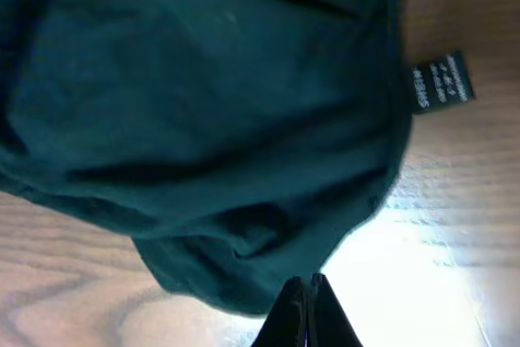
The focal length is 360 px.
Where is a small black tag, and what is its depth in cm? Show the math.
Position in the image: (441, 82)
Edge pixels: (413, 89), (468, 74)
Span in pixels = sqrt((468 - 413)^2 + (89 - 74)^2) = 57 px
Real span: about 2.2 cm
Distance = focal length * real span / span in pixels = 360 * 2.2 / 57 = 13.9 cm
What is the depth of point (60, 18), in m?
0.19
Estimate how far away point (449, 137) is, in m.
0.15
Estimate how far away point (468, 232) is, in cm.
15.7
